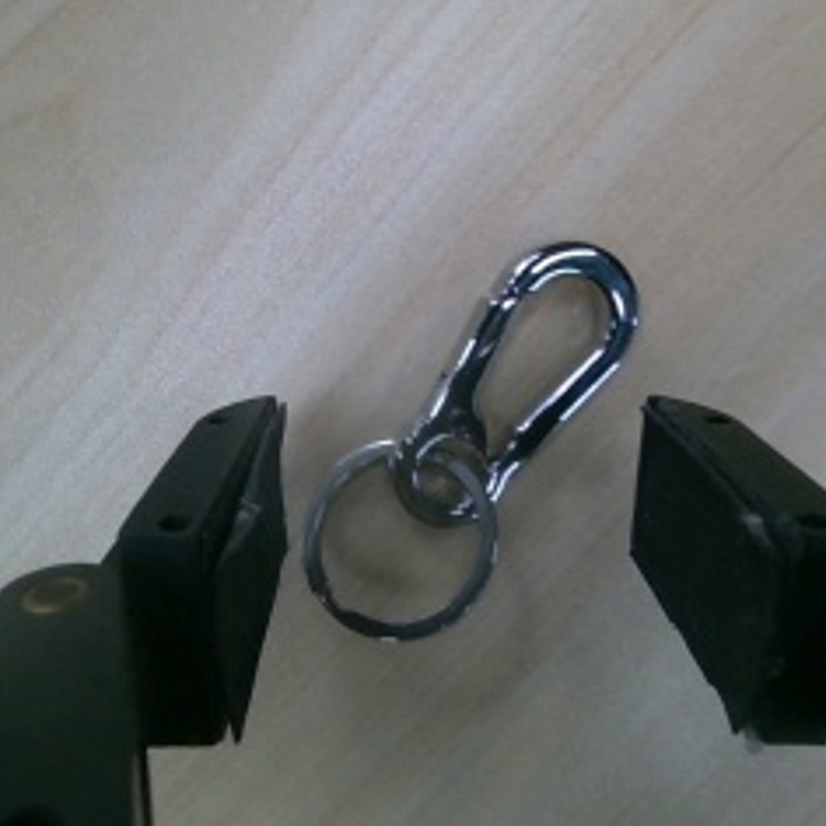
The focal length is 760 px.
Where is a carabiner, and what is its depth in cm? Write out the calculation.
Pixel: (446, 432)
Edge pixels: (419, 517), (609, 258)
Size in pixels = sqrt((609 - 419)^2 + (517 - 258)^2) = 321 px
Real size: about 4.9 cm
Distance = focal length * real size / size in pixels = 760 * 4.9 / 321 = 11.6 cm
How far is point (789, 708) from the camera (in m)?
0.073
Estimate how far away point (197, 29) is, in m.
0.116
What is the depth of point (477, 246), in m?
0.119
